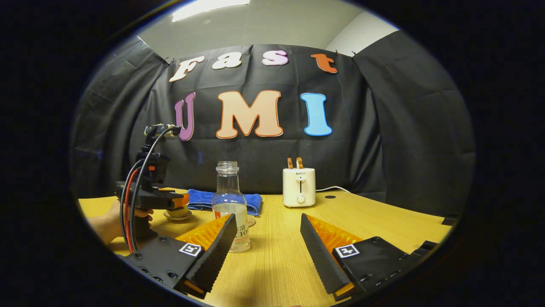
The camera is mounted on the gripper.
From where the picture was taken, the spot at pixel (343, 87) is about 28.6 in away.
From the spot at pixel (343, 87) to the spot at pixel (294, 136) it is 22.0 in.
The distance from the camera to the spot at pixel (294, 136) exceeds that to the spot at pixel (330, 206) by 9.8 in.
